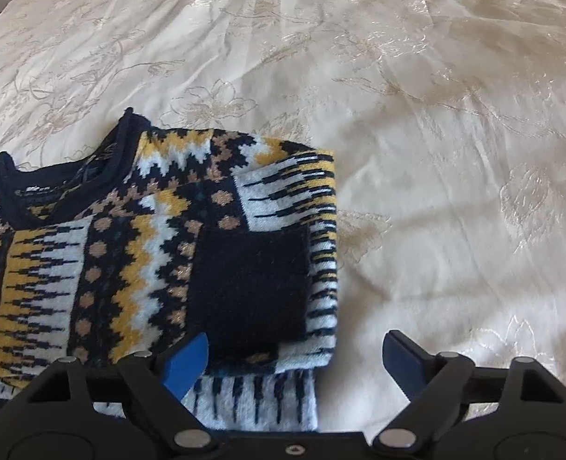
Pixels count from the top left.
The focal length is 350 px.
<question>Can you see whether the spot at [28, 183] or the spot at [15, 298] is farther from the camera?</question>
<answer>The spot at [28, 183].</answer>
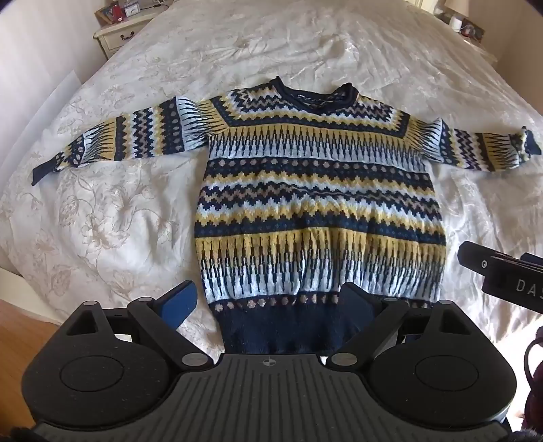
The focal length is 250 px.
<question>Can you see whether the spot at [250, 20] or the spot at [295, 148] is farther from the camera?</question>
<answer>The spot at [250, 20].</answer>
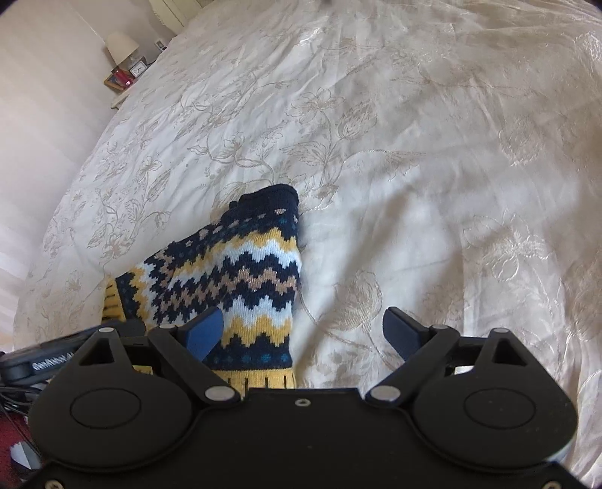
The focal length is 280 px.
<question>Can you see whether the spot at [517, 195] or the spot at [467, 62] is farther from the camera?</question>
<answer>The spot at [467, 62].</answer>
